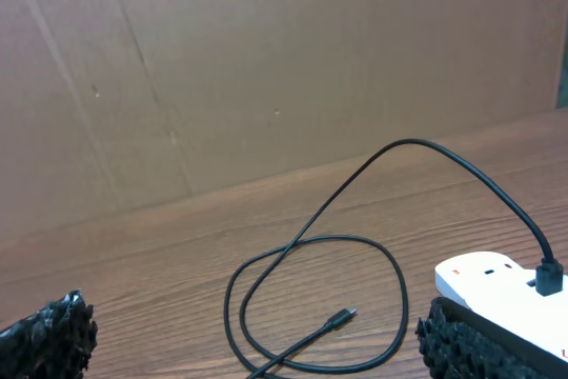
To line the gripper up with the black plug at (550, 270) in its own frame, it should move 17.5 cm right and 6.0 cm down.
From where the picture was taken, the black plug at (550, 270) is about 20.7 cm away.
